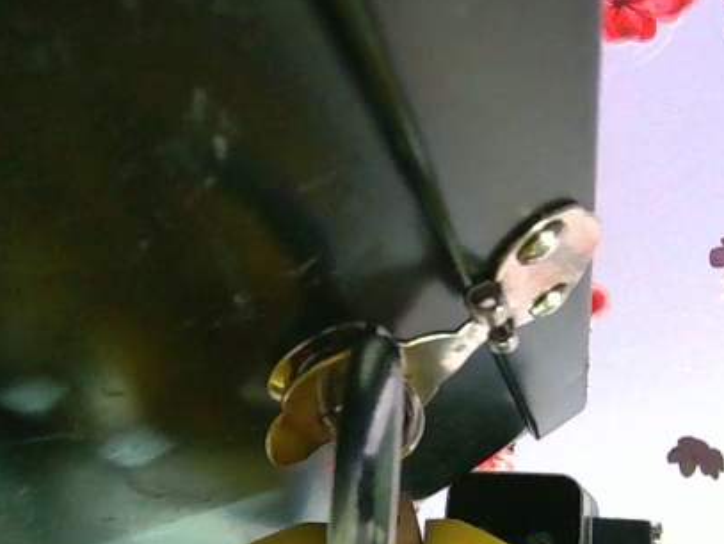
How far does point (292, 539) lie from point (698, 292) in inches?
22.37

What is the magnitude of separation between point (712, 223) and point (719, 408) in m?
0.152

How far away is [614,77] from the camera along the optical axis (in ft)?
2.037

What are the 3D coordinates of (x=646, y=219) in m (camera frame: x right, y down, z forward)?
(0.242, -0.044, 0.595)

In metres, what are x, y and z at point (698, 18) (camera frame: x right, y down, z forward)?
(0.291, -0.219, 0.609)

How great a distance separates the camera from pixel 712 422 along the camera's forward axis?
55.5 cm

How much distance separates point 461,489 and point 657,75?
0.514 m

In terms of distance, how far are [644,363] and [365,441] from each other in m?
0.574

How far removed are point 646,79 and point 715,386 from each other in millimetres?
269

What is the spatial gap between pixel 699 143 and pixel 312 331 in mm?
607

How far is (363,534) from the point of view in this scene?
0.056 metres

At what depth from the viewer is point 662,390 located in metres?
0.569

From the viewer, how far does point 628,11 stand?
62.7cm

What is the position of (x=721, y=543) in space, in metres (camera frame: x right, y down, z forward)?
(0.284, 0.214, 0.538)

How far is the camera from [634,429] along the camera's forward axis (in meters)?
0.570

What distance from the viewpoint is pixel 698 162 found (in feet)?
1.937

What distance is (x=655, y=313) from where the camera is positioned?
0.580m

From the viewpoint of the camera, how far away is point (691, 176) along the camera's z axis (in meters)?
0.590
